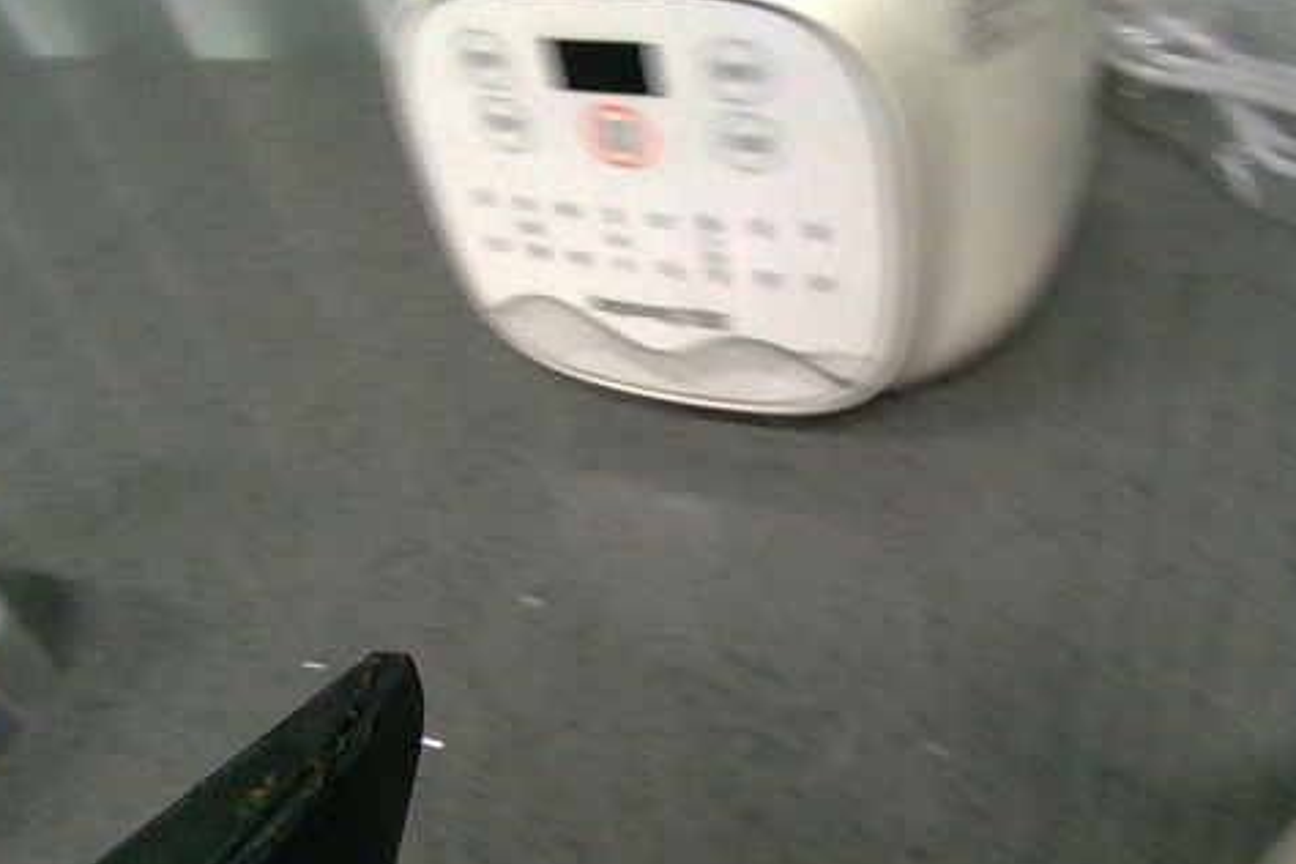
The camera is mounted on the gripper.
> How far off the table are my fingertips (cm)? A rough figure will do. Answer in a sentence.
The tool tip's height over the table is 16 centimetres.
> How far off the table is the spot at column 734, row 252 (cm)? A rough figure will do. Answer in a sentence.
Relative to the table, the height of the spot at column 734, row 252 is 8 centimetres.
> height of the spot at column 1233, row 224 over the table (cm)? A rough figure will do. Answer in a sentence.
Measured up from the table, the spot at column 1233, row 224 is at 0 centimetres.
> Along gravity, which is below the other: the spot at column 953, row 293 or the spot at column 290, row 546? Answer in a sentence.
The one that's lower is the spot at column 290, row 546.
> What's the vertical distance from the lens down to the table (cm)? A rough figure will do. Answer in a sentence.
The camera is 24 centimetres above the table.
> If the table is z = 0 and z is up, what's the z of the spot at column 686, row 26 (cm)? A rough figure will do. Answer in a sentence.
Relative to the table, the height of the spot at column 686, row 26 is 14 centimetres.
